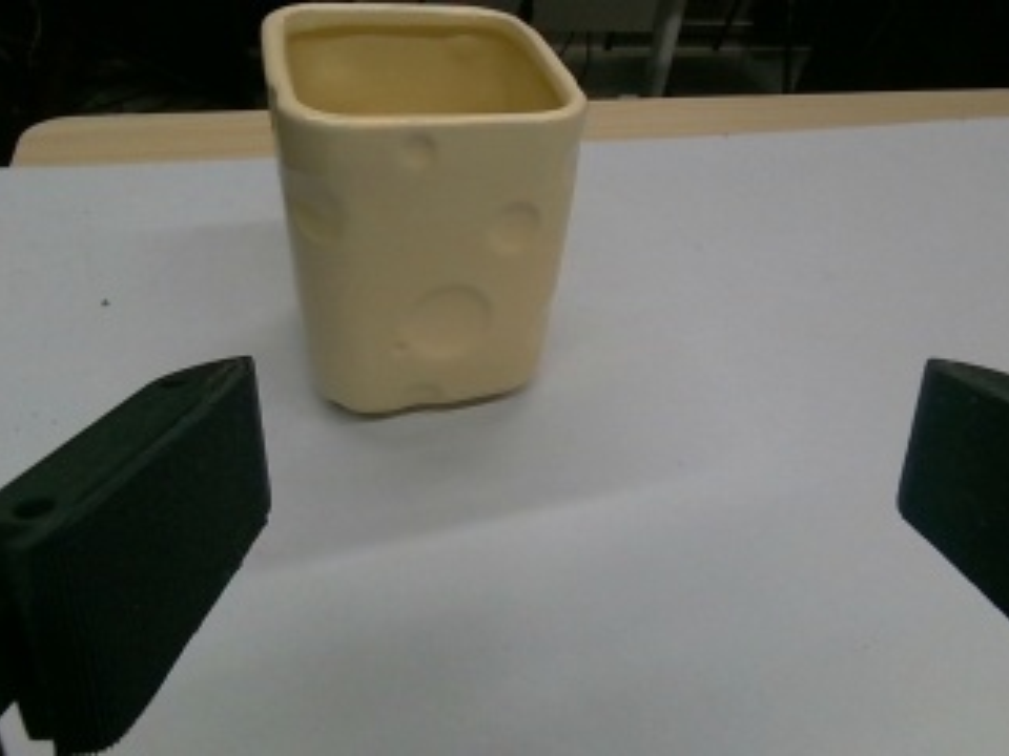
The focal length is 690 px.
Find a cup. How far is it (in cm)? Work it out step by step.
Pixel: (424, 206)
Edge pixels: (287, 217), (575, 178)
Span in the image = √((575 - 287)² + (217 - 178)²) = 291 px
Actual span ≈ 7.8 cm
Distance = focal length · actual span / span in the image = 690 · 7.8 / 291 = 18.5 cm
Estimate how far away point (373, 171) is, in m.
0.166
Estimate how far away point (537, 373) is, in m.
0.267
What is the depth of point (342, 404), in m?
0.228
